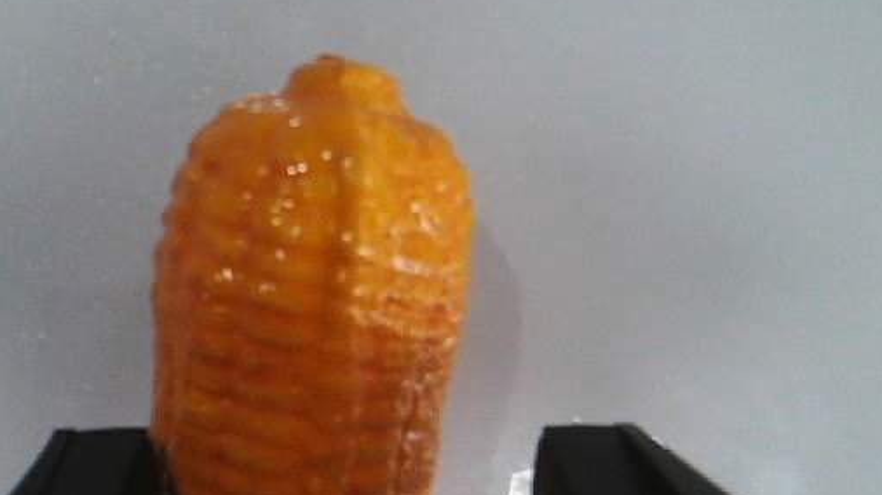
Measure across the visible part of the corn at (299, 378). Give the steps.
True size ≈ 4.1 cm
Edges: (156, 377), (449, 380)
Size in the image = √((449 - 156)² + (380 - 377)²) = 293 px
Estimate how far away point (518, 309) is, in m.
0.155
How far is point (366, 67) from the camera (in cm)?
12.3
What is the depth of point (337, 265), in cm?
10.7
